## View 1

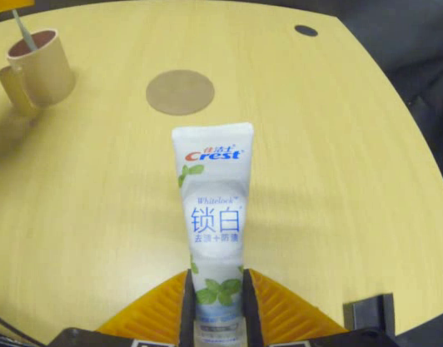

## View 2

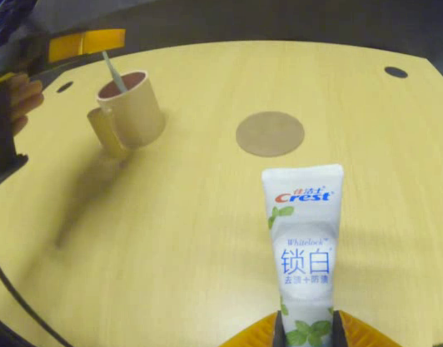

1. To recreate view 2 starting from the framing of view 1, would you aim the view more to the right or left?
Left
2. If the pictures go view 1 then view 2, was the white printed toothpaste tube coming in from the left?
Yes
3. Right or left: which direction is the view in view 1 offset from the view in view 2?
Right
